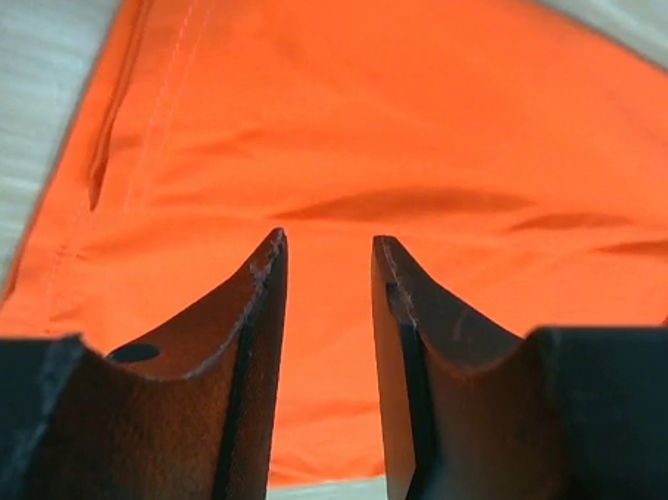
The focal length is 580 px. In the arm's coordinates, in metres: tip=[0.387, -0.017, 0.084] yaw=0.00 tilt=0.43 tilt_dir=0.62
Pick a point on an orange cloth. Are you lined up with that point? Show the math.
Orange cloth: at (309, 74)
Where the gripper would land: (262, 108)
Error right in the image ≈ 0.018 m
Error up in the image ≈ 0.010 m
Image right, in the arm's axes = (cos(yaw), sin(yaw)) = (cos(0.00), sin(0.00)) = (1.000, 0.000)
Image up, in the arm's axes = (-sin(yaw), cos(yaw)) = (0.000, 1.000)
Move = error right × image right + error up × image up = 0.018 × (1.000, 0.000) + 0.010 × (0.000, 1.000) = (0.018, 0.010) m
Target = tip + move = (0.387, -0.017) + (0.018, 0.010) = (0.405, -0.007) m
Length of the move = √(0.018² + 0.010²) = 0.021 m
Lined up (within 0.02 m)? 0.021 ≥ 0.02, so no
